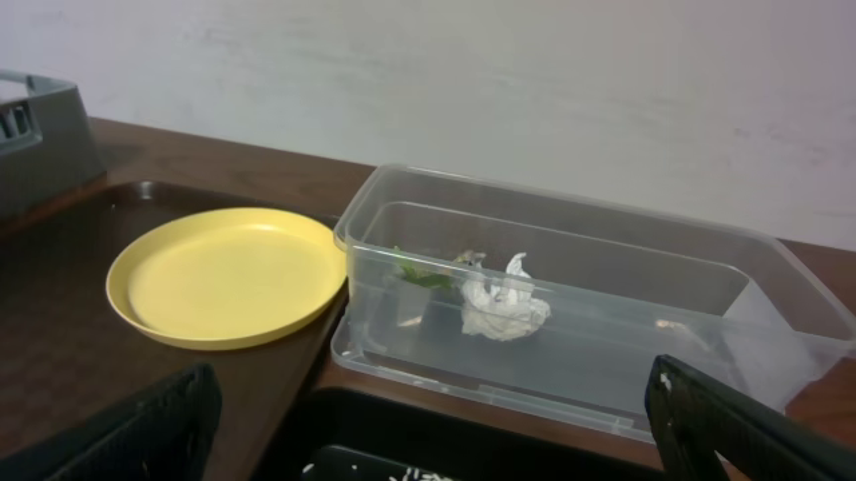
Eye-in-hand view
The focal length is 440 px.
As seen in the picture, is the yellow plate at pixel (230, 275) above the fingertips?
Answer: Yep.
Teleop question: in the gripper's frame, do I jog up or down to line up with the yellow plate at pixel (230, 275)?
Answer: Down.
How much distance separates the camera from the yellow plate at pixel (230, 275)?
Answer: 37.2 cm.
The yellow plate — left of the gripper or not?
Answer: Yep.
